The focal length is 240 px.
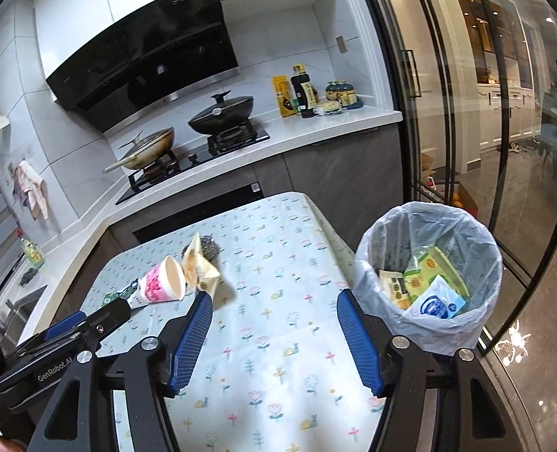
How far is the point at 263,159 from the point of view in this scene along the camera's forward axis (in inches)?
33.84

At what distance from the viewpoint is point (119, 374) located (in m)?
0.059

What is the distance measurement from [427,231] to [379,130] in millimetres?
610

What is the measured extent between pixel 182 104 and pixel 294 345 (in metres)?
1.350

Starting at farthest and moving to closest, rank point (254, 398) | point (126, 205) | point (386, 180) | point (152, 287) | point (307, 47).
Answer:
1. point (307, 47)
2. point (386, 180)
3. point (126, 205)
4. point (152, 287)
5. point (254, 398)

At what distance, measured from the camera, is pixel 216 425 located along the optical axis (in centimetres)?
20.1

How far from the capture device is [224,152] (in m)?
0.908

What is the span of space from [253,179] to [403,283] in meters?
0.644

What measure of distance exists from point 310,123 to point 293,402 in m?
0.965

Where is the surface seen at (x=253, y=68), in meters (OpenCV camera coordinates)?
(-0.135, -0.881, 1.129)

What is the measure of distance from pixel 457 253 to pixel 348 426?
0.384 m

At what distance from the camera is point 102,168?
1078mm

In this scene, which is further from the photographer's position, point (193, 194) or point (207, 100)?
point (207, 100)

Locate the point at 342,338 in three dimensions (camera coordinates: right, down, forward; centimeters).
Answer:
(7.7, 13.4, 25.9)

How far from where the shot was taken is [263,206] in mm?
594

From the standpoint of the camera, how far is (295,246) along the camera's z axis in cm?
43.2

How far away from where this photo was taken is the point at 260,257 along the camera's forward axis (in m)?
0.434

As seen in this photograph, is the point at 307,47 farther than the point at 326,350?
Yes

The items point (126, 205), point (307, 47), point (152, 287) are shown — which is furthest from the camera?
point (307, 47)

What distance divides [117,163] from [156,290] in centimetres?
69.7

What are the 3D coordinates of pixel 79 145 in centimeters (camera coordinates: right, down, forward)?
(-102.7, -43.3, 88.0)

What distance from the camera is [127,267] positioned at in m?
0.579

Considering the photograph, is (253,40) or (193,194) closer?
(193,194)
